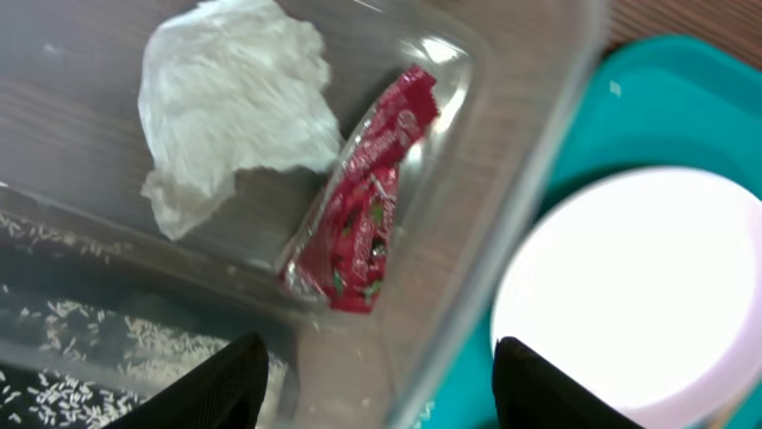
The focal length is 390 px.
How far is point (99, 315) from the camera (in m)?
0.237
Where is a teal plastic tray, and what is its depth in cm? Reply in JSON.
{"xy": [670, 113], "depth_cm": 22.3}
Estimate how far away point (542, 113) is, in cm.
22.2
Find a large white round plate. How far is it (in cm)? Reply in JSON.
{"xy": [628, 299], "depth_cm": 25.1}
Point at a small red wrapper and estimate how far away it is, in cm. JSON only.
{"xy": [331, 263], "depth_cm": 21.2}
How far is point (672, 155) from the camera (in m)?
0.230
